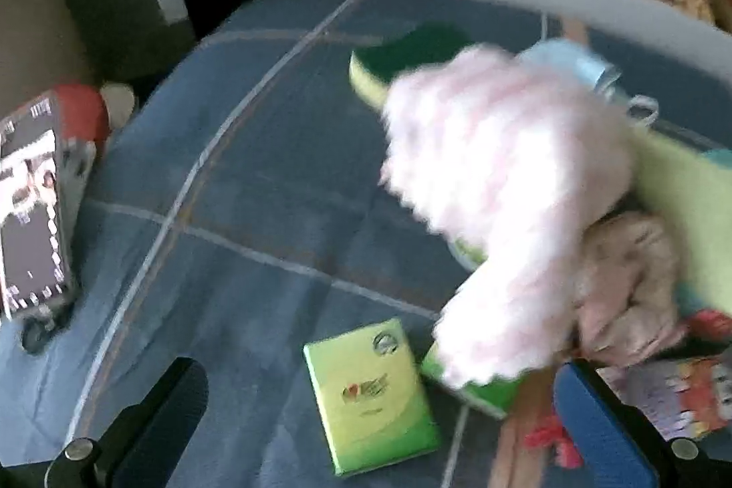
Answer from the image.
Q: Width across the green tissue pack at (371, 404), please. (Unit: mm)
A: 46 millimetres
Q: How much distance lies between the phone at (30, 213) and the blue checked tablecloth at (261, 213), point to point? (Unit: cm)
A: 17.7 centimetres
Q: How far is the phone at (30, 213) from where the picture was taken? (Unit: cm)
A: 21.2 centimetres
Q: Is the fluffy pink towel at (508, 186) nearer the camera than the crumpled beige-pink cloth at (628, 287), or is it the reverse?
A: The fluffy pink towel
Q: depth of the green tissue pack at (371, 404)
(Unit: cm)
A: 16.7 centimetres
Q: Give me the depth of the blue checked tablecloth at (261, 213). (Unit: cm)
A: 24.1 centimetres
